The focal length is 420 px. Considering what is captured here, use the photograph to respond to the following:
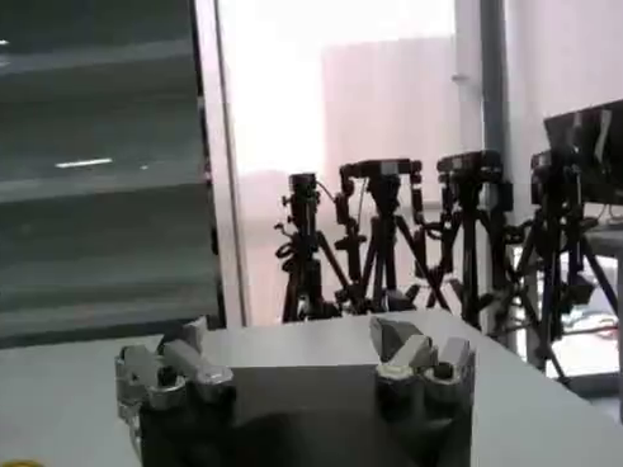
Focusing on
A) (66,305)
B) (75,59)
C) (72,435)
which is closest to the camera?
(72,435)

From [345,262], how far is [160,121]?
0.818 metres

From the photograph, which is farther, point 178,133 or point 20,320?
point 178,133

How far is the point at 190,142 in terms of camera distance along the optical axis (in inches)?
58.55

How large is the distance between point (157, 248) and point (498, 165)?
3.654ft

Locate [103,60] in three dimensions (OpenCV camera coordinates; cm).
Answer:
(-55.4, -46.0, 108.3)

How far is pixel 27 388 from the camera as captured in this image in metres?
0.500

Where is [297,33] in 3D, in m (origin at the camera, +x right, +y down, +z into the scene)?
(-0.058, -0.786, 1.667)

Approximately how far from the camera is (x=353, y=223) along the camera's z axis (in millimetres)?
1278

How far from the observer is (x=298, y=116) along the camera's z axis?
1.686 meters

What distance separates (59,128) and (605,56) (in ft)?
7.087

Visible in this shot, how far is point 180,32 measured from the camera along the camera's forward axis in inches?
58.37

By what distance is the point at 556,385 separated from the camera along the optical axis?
1.422ft

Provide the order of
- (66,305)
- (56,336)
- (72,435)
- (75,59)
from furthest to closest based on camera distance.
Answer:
(56,336) → (66,305) → (75,59) → (72,435)

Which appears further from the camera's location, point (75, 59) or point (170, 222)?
point (170, 222)

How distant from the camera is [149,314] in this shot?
111.6cm

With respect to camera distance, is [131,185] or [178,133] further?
[178,133]

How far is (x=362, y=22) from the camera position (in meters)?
1.702

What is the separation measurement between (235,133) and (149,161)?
1.156 ft

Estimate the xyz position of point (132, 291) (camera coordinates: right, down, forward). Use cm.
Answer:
(-58.7, 18.9, 133.4)

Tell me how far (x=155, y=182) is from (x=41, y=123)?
680 millimetres

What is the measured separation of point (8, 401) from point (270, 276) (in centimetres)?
120.1

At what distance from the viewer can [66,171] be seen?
1.440 metres
